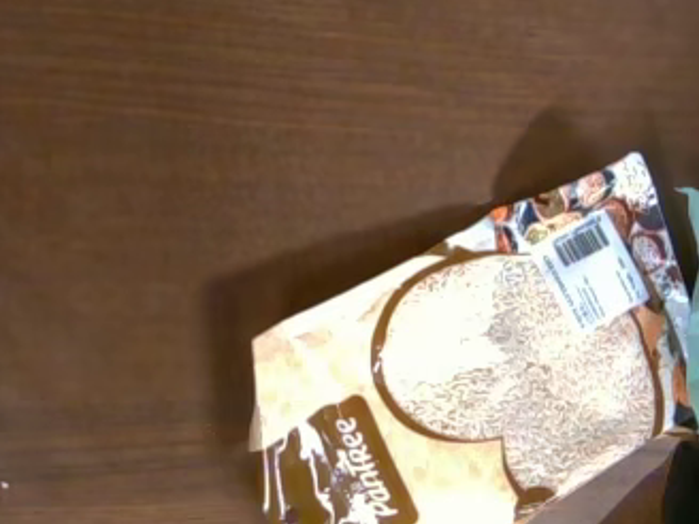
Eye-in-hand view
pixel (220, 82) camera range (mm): 314
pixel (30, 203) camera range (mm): 303
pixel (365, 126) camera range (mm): 328
